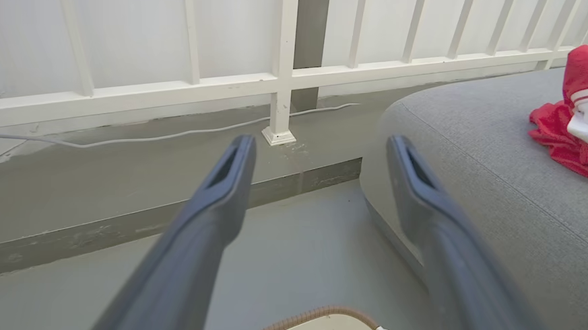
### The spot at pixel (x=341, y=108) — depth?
101 cm.

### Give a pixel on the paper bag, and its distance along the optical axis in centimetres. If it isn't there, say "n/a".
n/a

